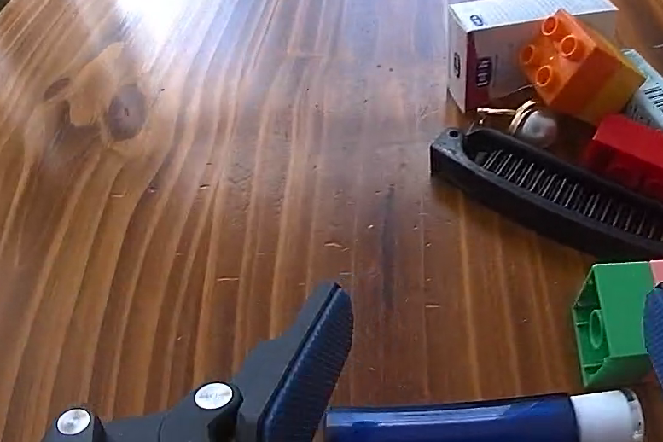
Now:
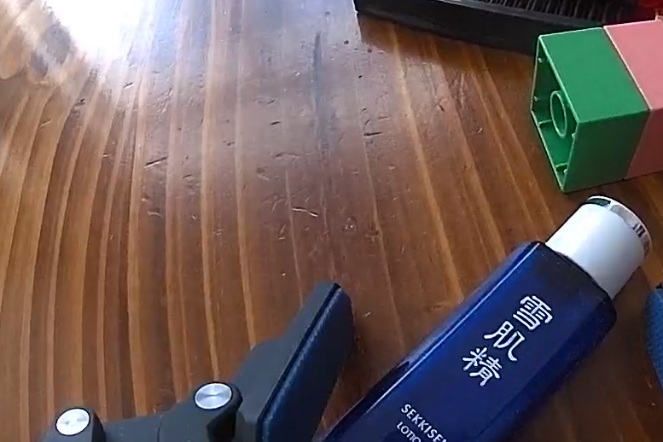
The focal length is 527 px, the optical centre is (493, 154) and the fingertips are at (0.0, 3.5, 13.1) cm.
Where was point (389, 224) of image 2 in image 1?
[436, 390]
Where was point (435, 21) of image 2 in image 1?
[502, 203]
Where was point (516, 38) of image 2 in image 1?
[571, 234]
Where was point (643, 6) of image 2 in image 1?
out of view
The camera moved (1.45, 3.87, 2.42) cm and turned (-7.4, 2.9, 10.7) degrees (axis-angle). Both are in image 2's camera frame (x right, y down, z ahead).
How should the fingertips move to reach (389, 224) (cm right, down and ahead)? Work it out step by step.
Same point in image 1: (436, 390)
Lens distortion: too large to triangulate
Estimated depth ≈ 14.0 cm
Right of the camera = (x − centre x) × depth ÷ focal length = (389 − 493) × 14.0 ÷ 527 = -2.8 cm
Down from the camera = (y − centre y) × depth ÷ focal length = (224 − 154) × 14.0 ÷ 527 = 1.9 cm
From the fingertips = (right, down, depth) − fingertips = (-2.8, 1.9, 14.0) − (0.0, 3.5, 13.1) = (-2.8, -1.6, 0.9) cm
If I closed now, would that point be between the fingertips? maybe
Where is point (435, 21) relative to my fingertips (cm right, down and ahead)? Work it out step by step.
Same point in image 1: (502, 203)
Lens distortion: small
With the camera's turn undone = (502, 203) rotated by (7.4, -2.9, -10.7) degrees = (478, 135)
Disparity in y = 135 − 21 = 114 px
Pixels from centre = 135 − 154 = -19 px
Depth = (focal length × move down − pixels from centre × move ahead) ÷ disparity = (527 × 3.87 − (-19) × 2.42) ÷ 114 = (2039.49 − (-45.98)) ÷ 114 = 2085.47 ÷ 114 = 18.3 cm
Right of the camera = (x − centre x) × depth ÷ focal length = (435 − 493) × 18.3 ÷ 527 = -2.0 cm
Down from the camera = (y − centre y) × depth ÷ focal length = (21 − 154) × 18.3 ÷ 527 = -4.6 cm
From the fingertips = (right, down, depth) − fingertips = (-2.0, -4.6, 18.3) − (0.0, 3.5, 13.1) = (-2.0, -8.1, 5.2) cm
If I closed now, would that point be between the fingertips? no
